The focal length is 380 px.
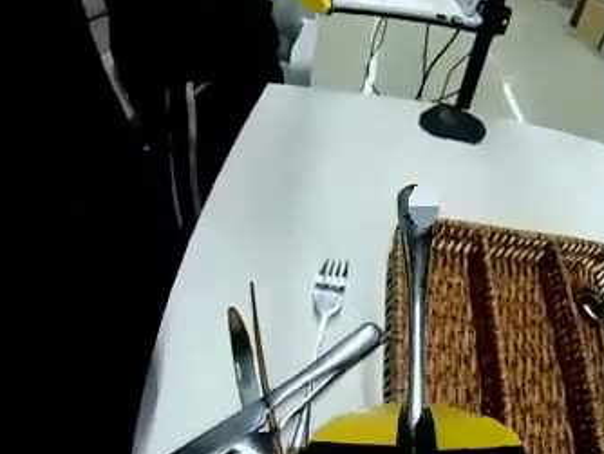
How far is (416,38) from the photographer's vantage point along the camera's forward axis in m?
2.832

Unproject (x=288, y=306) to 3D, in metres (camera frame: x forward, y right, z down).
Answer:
(0.348, -0.014, 0.072)

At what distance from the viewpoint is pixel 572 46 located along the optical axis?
10.935 ft

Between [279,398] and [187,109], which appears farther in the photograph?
[187,109]

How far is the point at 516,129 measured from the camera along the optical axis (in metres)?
0.549

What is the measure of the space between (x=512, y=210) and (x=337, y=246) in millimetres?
231

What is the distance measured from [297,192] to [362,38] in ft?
9.048

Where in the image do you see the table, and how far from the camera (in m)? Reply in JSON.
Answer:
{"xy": [245, 255], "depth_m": 0.387}

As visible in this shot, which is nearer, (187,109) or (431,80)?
(187,109)

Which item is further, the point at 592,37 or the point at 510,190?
the point at 592,37

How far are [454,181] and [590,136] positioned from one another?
94.75 inches

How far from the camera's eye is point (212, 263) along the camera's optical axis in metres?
0.381

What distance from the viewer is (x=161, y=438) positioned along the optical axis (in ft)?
0.870

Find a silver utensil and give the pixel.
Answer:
(413, 301)

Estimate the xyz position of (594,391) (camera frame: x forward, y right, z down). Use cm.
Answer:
(22.5, 23.2, 13.9)

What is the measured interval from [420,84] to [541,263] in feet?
7.300

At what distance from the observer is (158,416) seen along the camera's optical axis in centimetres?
27.8

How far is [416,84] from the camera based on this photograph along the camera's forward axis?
7.489 ft

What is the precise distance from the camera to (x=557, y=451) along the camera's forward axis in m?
0.229
